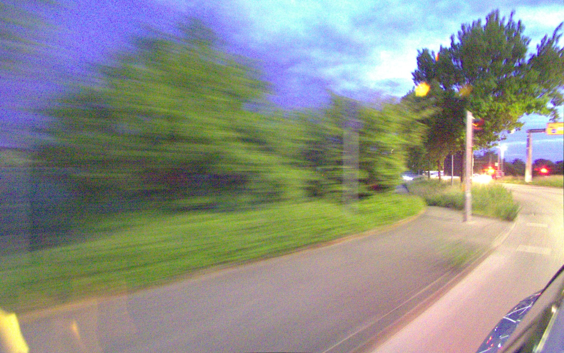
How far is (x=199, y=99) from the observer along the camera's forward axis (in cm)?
456

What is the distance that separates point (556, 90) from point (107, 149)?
1943cm

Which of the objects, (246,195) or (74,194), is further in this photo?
(74,194)

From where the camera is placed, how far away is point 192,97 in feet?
15.1

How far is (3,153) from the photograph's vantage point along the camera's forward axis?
375cm

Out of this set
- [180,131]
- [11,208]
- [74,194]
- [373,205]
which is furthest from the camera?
[11,208]

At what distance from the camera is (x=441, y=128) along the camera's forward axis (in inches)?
746

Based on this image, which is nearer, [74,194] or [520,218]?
[74,194]

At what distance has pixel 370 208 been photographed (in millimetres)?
7611

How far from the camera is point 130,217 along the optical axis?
4.50 metres

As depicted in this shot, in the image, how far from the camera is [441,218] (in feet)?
30.6

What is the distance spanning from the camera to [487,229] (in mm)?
7735

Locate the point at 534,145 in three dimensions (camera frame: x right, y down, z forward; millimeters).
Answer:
(33839, -3523, 38550)

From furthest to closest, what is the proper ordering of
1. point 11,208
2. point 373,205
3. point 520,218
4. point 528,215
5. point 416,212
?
1. point 11,208
2. point 528,215
3. point 520,218
4. point 416,212
5. point 373,205

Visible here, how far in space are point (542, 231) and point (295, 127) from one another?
7196 millimetres

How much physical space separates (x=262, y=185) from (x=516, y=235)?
21.6ft

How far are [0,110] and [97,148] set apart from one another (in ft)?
3.76

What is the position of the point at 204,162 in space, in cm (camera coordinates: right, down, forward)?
(-119, -17, 475)

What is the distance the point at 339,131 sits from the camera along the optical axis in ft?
23.9

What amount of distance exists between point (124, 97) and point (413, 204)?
8626 millimetres

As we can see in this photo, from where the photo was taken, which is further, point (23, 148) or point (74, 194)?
point (74, 194)

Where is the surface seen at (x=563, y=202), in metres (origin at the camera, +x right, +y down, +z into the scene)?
(15.02, 1.49, 15.33)

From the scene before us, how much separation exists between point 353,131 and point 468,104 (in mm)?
11135
